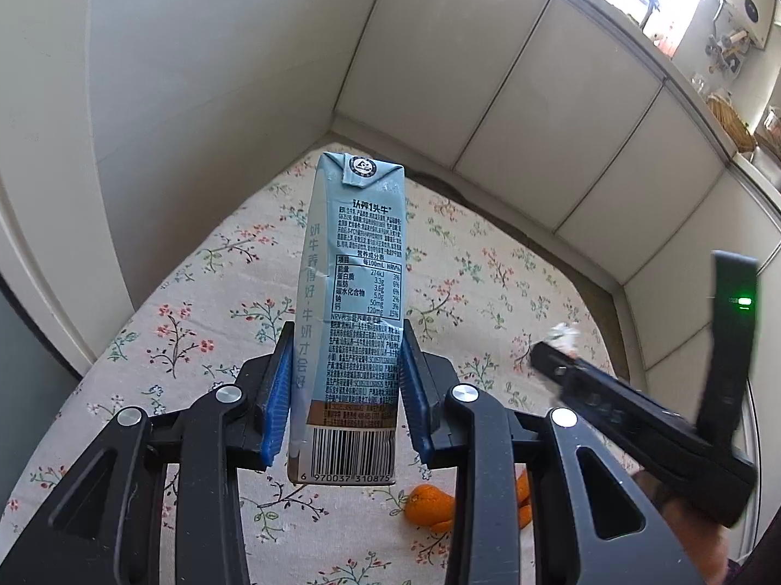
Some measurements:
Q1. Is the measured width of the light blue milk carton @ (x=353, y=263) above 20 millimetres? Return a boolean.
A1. True

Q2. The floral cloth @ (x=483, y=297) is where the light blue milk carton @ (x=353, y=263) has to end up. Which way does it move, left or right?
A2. Right

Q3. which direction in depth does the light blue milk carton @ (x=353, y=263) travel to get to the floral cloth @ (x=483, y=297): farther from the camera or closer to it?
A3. Farther

